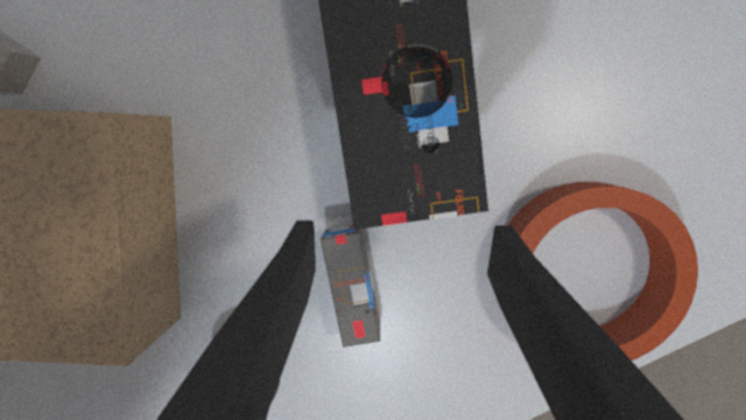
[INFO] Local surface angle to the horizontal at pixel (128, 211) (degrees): 90°
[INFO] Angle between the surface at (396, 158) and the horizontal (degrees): 0°
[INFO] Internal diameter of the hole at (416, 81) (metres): 0.03 meters
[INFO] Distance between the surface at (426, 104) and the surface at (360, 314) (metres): 0.11 meters
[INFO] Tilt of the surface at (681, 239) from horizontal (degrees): 0°
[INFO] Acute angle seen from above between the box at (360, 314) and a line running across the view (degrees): 80°
